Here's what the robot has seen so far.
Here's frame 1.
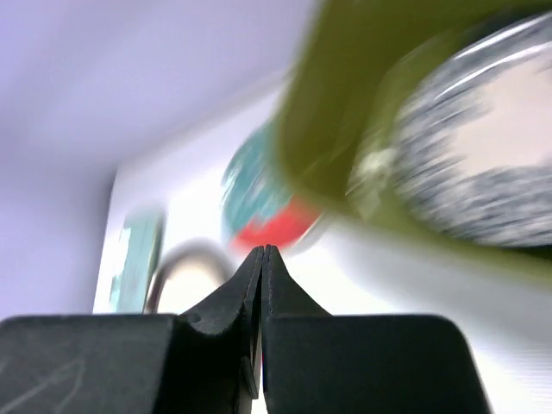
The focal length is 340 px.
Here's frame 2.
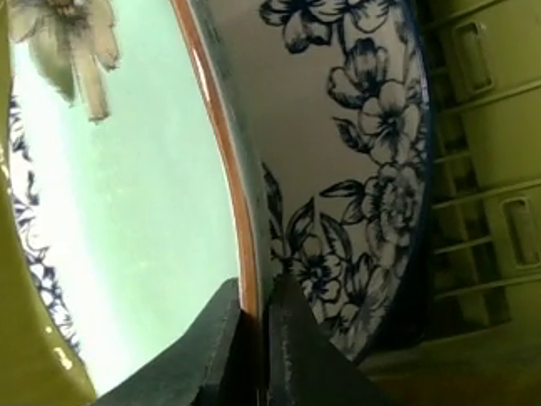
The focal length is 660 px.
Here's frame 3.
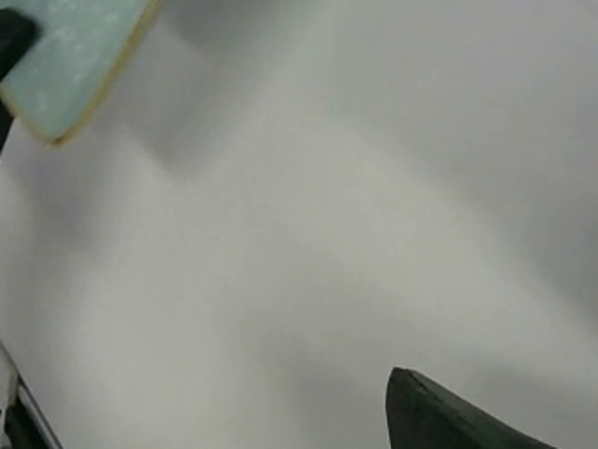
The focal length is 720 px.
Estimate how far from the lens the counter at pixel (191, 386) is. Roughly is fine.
Roughly 305 mm.
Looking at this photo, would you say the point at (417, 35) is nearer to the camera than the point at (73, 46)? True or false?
true
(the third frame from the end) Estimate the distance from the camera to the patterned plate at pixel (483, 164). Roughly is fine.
It's 284 mm away.
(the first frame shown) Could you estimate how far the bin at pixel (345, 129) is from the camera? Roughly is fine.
Around 349 mm.
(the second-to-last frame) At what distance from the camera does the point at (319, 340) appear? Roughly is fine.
104 mm.
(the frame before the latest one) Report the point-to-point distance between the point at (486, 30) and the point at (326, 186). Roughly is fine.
Around 84 mm, point to point.
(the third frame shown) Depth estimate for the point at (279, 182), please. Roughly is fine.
Around 257 mm.
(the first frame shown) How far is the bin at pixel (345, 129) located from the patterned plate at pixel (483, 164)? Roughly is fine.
Somewhere around 130 mm.
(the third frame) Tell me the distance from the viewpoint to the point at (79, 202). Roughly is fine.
About 384 mm.
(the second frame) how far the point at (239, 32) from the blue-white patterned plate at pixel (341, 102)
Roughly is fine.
My estimate is 39 mm.
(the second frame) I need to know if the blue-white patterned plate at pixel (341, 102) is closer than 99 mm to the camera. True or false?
false
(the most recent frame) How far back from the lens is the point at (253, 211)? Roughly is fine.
Its depth is about 268 mm.
